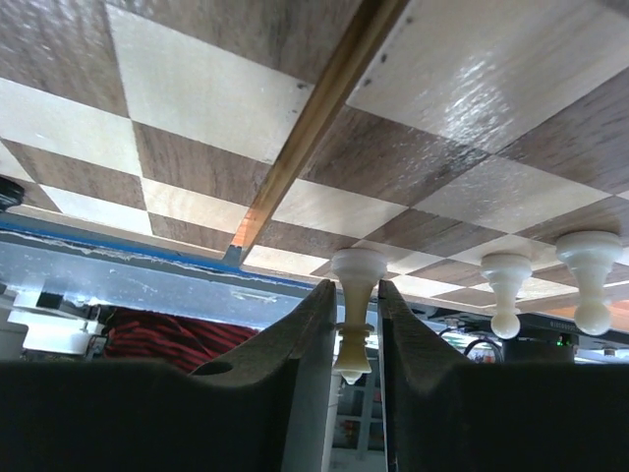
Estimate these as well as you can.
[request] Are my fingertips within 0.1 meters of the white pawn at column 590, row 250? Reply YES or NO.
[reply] YES
